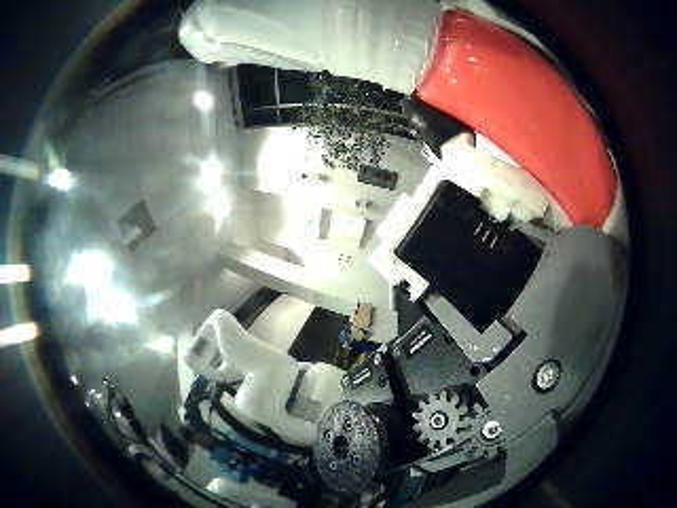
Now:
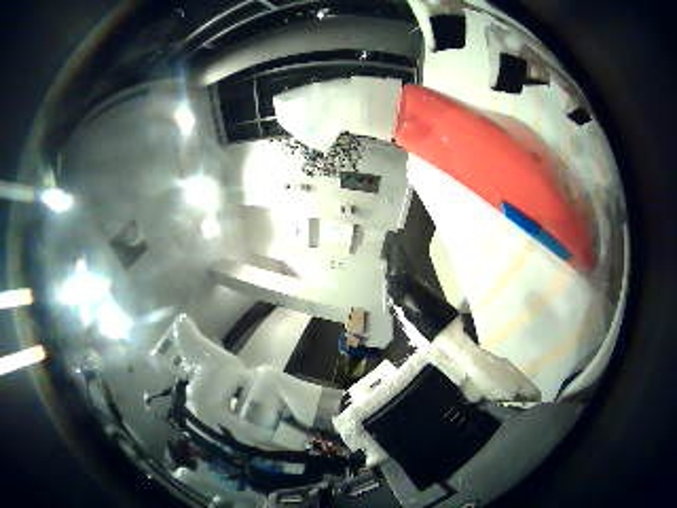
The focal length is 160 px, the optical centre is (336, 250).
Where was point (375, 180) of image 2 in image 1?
[392, 177]
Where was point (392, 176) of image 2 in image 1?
[409, 175]
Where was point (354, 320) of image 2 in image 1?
[360, 315]
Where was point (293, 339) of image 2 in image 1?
[294, 328]
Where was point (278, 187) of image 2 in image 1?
[293, 175]
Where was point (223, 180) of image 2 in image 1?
[237, 165]
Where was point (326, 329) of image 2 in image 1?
[328, 319]
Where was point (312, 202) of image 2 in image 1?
[327, 193]
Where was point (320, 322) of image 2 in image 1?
[322, 313]
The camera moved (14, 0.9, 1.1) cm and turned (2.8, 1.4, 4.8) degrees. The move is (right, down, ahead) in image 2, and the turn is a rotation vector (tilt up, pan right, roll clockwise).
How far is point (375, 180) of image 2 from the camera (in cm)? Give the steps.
Match in image 1: (392, 177)
Lens distortion: too large to triangulate
Depth by eye ~ 282.1 cm
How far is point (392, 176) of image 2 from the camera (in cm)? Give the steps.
Match in image 1: (409, 175)
Lens distortion: too large to triangulate
Depth by eye ~ 271.5 cm
